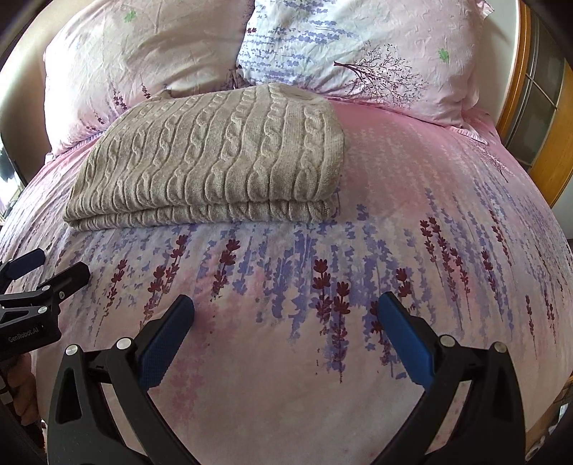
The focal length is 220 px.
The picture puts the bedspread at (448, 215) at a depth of 15.1 cm.
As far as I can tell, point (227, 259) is 12.9 cm from the camera.
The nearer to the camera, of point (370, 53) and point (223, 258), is point (223, 258).
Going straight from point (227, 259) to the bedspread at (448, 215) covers 17.8 cm.
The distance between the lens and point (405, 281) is 11.7 cm.
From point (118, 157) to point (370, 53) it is 31.8 cm.
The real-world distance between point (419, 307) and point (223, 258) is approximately 12.1 cm.
